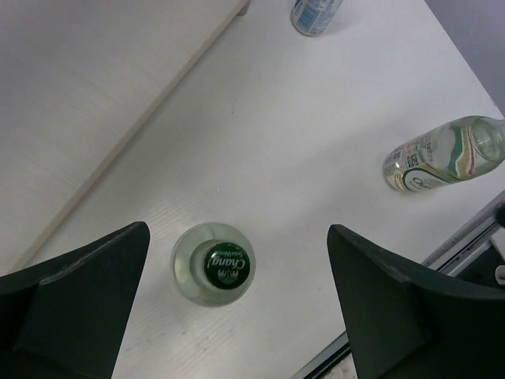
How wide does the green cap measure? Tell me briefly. I'd say 1.0 in.
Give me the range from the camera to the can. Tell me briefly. The can sits about 15.1 in away.
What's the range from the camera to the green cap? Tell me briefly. Roughly 6.7 in from the viewpoint.
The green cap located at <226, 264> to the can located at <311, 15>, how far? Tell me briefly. I'd say 13.8 in.
